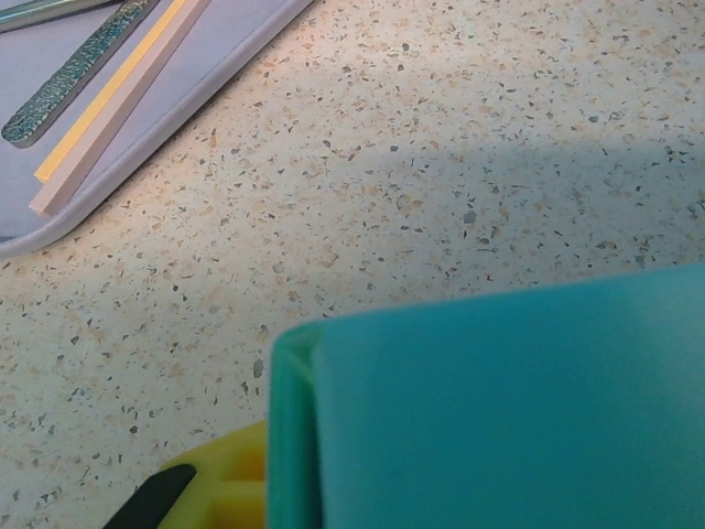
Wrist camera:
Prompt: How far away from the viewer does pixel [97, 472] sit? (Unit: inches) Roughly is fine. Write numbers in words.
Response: five inches

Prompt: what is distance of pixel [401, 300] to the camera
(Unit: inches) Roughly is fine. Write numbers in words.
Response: five inches

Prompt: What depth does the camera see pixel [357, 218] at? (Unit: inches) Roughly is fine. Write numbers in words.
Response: six inches

